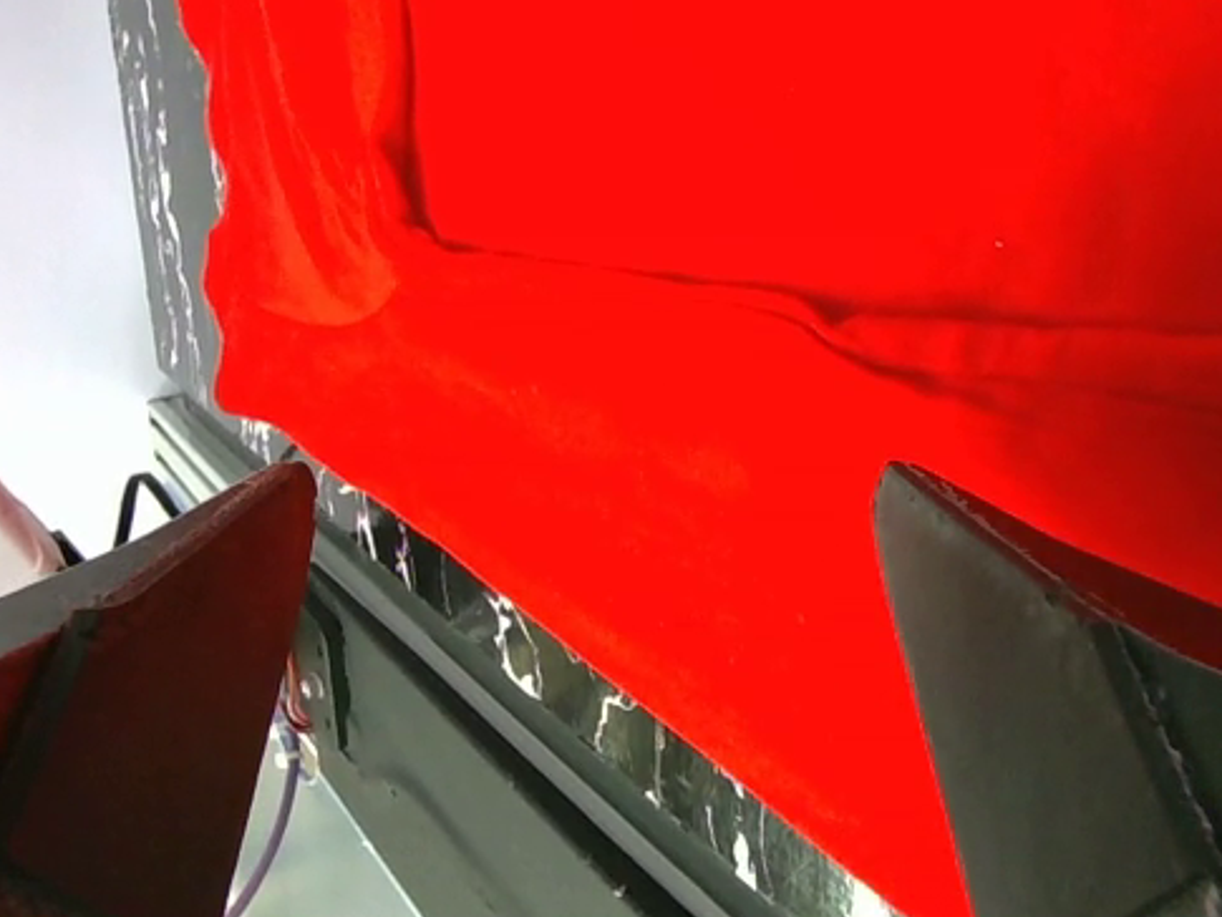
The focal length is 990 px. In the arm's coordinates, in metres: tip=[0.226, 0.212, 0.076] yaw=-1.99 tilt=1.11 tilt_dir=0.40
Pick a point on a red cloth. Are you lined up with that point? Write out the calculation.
Red cloth: pixel (724, 134)
Going straight down, the gripper lands at: (859, 425)
Gap right in the image ≈ -0.036 m
Gap up in the image ≈ 0.053 m
Image right, in the arm's axes = (cos(yaw), sin(yaw)) = (cos(-1.99), sin(-1.99)) = (-0.407, -0.913)
Image up, in the arm's axes = (-sin(yaw), cos(yaw)) = (0.913, -0.407)
Move = gap right * image right + gap up * image up = -0.036 * (-0.407, -0.913) + 0.053 * (0.913, -0.407) = (0.063, 0.011) m
New position = tip + move = (0.226, 0.212) + (0.063, 0.011) = (0.289, 0.223) m
Distance to move = sqrt(0.063^2 + 0.011^2) = 0.064 m
Lined up (within 0.02 m)? 0.064 >= 0.02, so no
